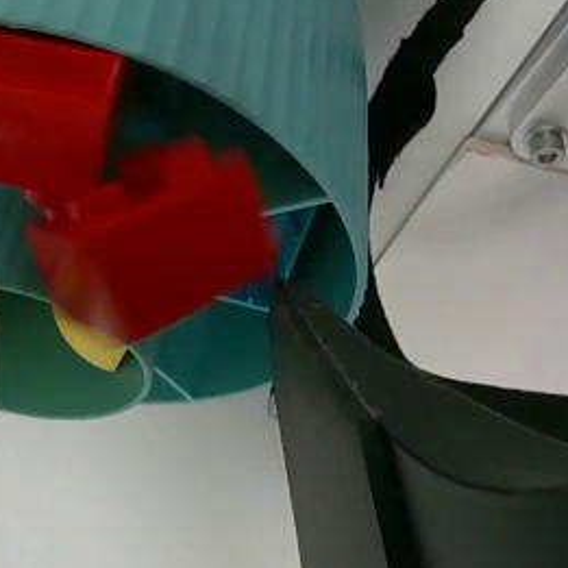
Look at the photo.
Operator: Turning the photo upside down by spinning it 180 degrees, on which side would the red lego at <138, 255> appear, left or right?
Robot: right
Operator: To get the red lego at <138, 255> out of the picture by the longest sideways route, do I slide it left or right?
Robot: right
